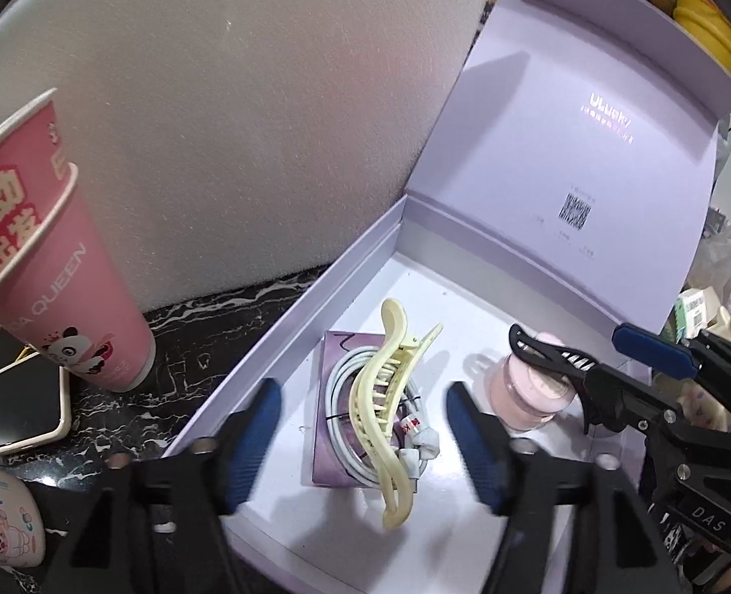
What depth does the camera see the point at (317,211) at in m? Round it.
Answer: approximately 0.19 m
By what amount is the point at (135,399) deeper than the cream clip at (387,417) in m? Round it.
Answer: approximately 0.03 m
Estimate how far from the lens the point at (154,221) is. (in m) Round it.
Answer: approximately 0.14 m
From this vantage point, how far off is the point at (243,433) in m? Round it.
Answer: approximately 0.08 m
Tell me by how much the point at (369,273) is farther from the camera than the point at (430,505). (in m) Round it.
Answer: approximately 0.07 m
